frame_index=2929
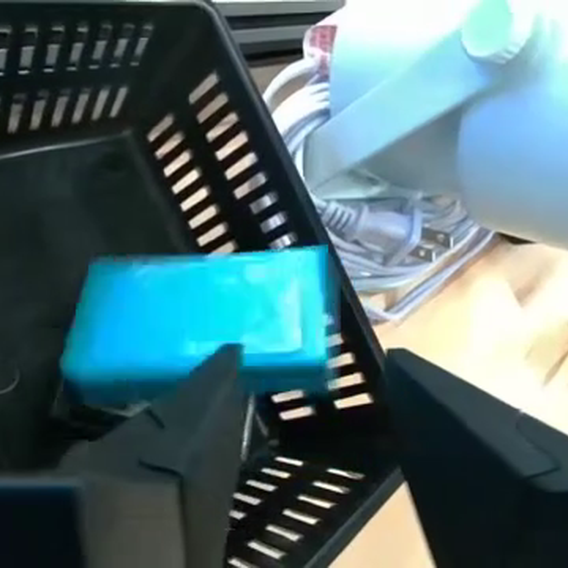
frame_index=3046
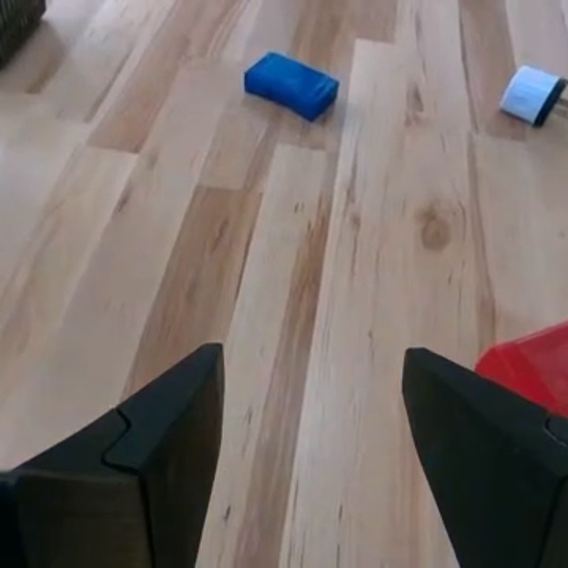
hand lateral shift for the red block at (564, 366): right: 126 millimetres
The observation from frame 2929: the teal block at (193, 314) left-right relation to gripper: left
